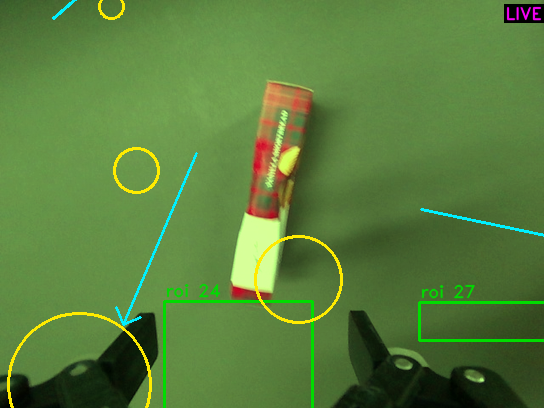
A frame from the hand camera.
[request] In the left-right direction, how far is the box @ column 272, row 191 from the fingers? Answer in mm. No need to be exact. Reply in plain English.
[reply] Probably 11 millimetres to the right.
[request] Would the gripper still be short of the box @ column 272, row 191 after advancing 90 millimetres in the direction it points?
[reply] yep
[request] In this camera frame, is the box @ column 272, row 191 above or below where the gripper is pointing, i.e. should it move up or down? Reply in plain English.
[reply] Shift up.
